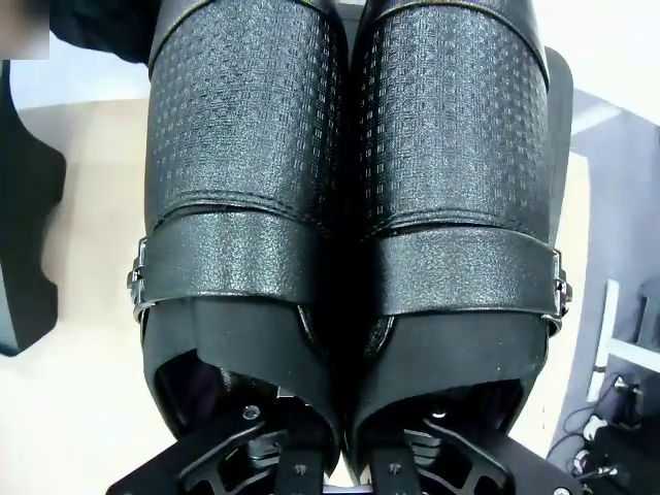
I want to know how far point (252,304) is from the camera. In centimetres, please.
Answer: 8.8
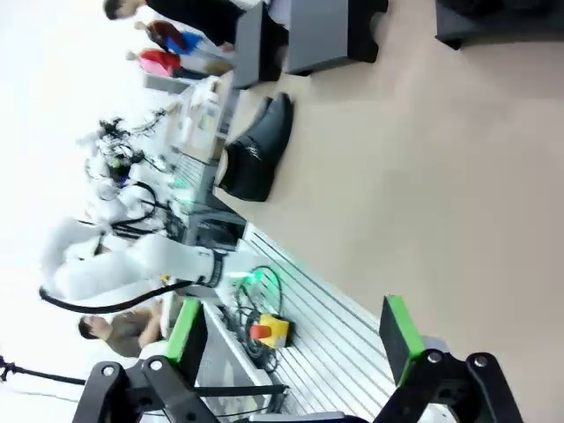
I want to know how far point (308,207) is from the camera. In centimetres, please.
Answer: 59.9
